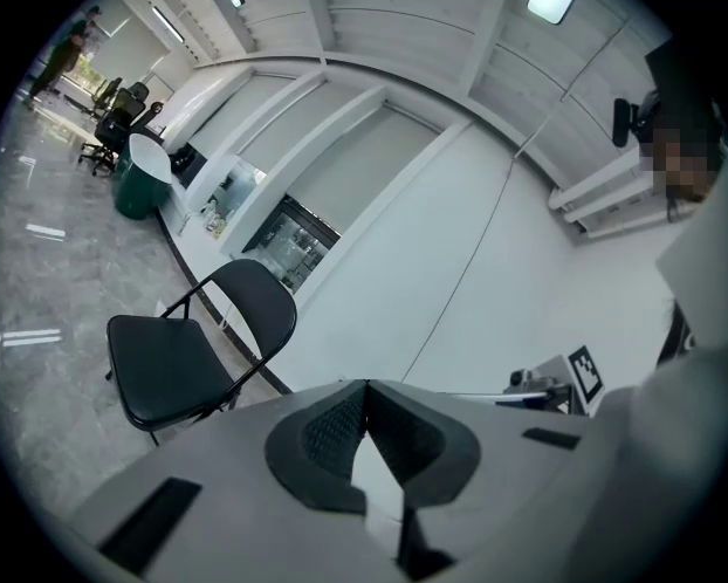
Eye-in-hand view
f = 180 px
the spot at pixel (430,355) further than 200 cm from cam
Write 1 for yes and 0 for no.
0
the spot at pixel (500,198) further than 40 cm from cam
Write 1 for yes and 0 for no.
1
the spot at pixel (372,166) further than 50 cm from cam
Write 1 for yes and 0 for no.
1
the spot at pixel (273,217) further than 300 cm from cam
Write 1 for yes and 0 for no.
0
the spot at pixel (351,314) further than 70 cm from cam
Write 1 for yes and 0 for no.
1
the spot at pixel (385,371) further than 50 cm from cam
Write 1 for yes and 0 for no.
1
